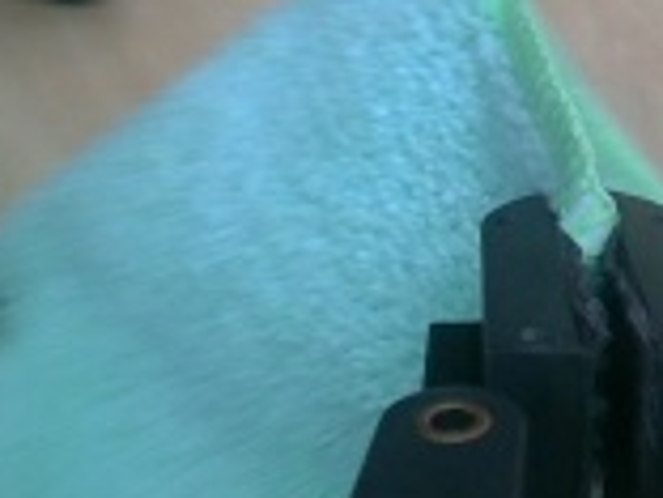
- Which would the camera see as farther away: the point at (512,283) or the point at (142,53)? Answer in a sentence.
- Comparing the point at (512,283) with the point at (142,53), the object at greater depth is the point at (142,53).
- i need the depth for the point at (469,483)
No need to be exact. Answer in a sentence.
- The photo places the point at (469,483) at a depth of 6 centimetres.
- The point at (159,95) further away than the point at (435,444)? Yes or no?
- Yes
- Camera-to-point at (656,53) range? No need to be exact. Answer in a sentence.
- The camera is separated from the point at (656,53) by 21 centimetres.
- Determine the distance from the point at (512,283) to the point at (142,53). No need to be exact. Answer in a sentence.
- The Euclidean distance from the point at (512,283) to the point at (142,53) measures 17 centimetres.
- distance from camera to the point at (53,142)? No need to be exact. Answer in a sentence.
- The point at (53,142) has a depth from the camera of 23 centimetres.
